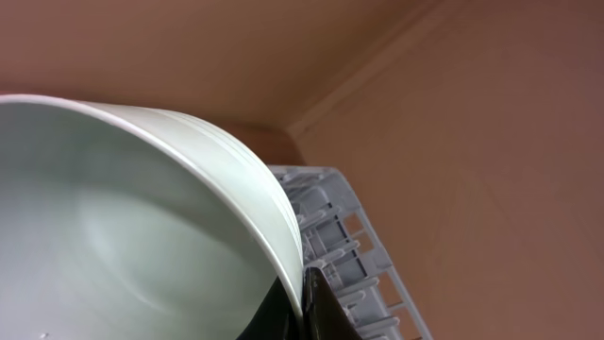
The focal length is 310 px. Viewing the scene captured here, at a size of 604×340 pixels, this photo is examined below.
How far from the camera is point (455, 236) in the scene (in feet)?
1.66

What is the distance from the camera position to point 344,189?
0.47 m

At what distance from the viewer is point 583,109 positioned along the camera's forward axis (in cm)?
43.0

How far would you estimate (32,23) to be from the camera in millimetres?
240

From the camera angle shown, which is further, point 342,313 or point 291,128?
point 291,128

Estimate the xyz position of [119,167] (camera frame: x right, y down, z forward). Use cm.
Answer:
(-6.5, -0.1, 11.0)

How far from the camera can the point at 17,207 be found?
0.10m

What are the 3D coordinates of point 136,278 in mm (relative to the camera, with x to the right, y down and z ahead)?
(-68, 45, 126)

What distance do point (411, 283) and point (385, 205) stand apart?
142mm

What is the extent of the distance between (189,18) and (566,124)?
1.720ft

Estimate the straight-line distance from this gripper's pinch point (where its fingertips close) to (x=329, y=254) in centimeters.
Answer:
38.1

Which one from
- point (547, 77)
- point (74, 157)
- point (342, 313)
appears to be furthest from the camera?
point (547, 77)

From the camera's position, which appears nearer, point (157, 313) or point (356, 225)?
point (157, 313)

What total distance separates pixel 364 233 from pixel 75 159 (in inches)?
16.13

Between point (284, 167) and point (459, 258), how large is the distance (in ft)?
1.13

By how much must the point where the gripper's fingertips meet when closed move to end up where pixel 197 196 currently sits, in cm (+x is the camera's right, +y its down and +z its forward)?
(-3.9, -2.4, 2.4)

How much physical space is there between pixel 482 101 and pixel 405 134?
0.13 meters

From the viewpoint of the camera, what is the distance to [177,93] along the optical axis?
1.323 ft

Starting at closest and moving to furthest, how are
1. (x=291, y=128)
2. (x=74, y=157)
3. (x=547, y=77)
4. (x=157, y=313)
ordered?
1. (x=74, y=157)
2. (x=157, y=313)
3. (x=547, y=77)
4. (x=291, y=128)

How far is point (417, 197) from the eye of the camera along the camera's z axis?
1.753 ft

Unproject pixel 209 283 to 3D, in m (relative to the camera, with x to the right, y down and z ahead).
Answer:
(-0.039, 0.049, 0.131)

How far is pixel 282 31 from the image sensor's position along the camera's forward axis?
1.310ft

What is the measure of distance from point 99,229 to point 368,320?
0.41m

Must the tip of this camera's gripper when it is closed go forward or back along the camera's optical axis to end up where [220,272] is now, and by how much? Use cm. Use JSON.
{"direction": "forward", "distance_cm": 3.7}

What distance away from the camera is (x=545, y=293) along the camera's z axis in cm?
45.0

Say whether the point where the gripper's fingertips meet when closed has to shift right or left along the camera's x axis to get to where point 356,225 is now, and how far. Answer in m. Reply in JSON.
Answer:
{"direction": "right", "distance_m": 0.090}

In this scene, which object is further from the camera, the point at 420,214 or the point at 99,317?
the point at 420,214
